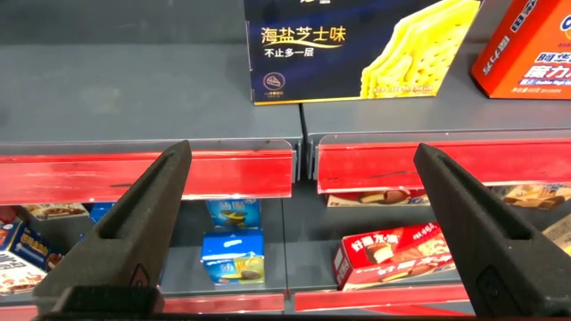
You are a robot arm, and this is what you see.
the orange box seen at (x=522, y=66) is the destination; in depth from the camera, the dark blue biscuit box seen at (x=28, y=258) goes closer
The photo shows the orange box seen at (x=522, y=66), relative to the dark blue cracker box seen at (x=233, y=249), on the right.
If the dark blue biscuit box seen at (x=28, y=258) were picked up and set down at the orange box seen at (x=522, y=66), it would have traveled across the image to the right.
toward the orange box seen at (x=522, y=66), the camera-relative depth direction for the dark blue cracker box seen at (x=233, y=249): closer
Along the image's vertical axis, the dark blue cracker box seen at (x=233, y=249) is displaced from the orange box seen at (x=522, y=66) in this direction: down.
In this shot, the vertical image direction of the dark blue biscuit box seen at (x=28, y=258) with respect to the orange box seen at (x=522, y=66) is down.
